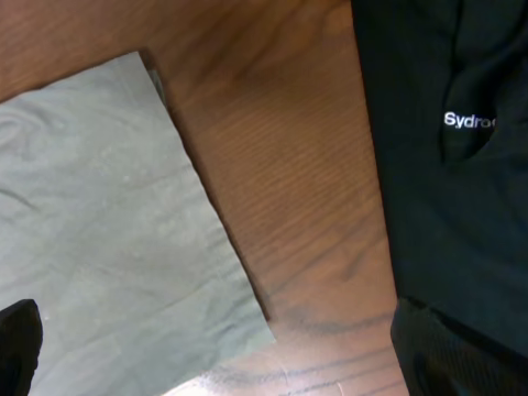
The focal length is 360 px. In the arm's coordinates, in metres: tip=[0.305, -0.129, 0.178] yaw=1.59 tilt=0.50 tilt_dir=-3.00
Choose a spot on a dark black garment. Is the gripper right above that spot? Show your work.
Dark black garment: pixel (464, 59)
Spot straight below the gripper: (229, 258)
Gap right in the picture ≈ 0.172 m
Gap up in the picture ≈ 0.148 m
Picture right, in the arm's axes = (cos(yaw), sin(yaw)) = (cos(1.59), sin(1.59)) = (-0.019, 1.000)
Picture up, in the arm's axes = (-sin(yaw), cos(yaw)) = (-1.000, -0.019)
Move = gap right * picture right + gap up * picture up = 0.172 * (-0.019, 1.000) + 0.148 * (-1.000, -0.019) = (-0.151, 0.169) m
Goal = tip + move = (0.305, -0.129) + (-0.151, 0.169) = (0.154, 0.040) m
Distance to move = sqrt((-0.151)^2 + 0.169^2) = 0.227 m
Lined up (within 0.02 m)? 0.227 >= 0.02, so no
